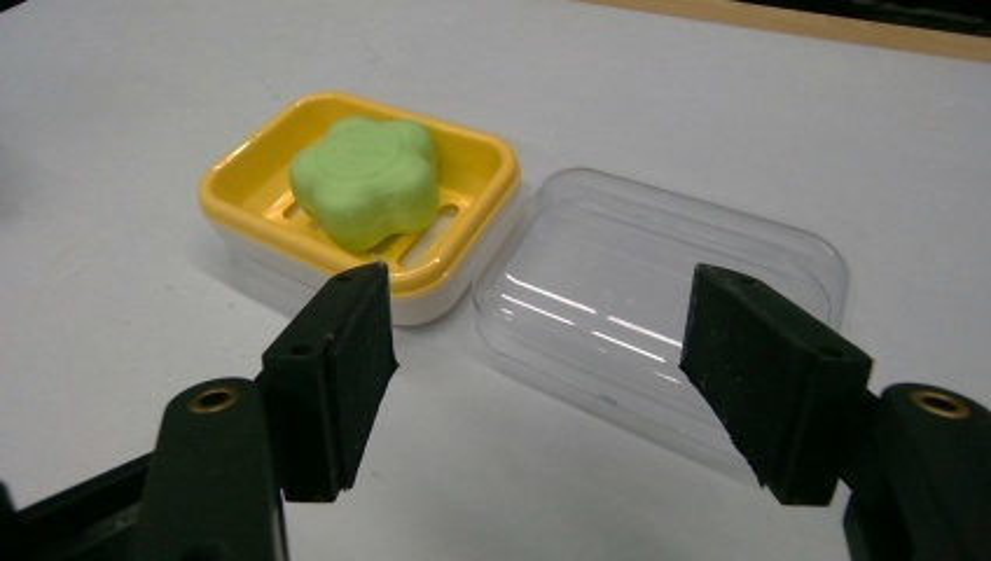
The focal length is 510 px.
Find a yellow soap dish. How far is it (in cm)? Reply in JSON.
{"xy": [435, 258], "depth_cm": 19.1}
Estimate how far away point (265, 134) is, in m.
0.246
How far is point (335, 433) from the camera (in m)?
0.072
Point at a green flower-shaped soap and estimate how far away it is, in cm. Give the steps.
Pixel: (363, 176)
Edges: (300, 204), (434, 155)
Apparent size = sqrt((434 - 300)**2 + (204 - 155)**2) = 143 px
Physical size ~ 6.0 cm
Distance from the camera = focal length * physical size / apparent size = 510 * 6.0 / 143 = 21.4 cm
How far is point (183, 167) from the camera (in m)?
0.289
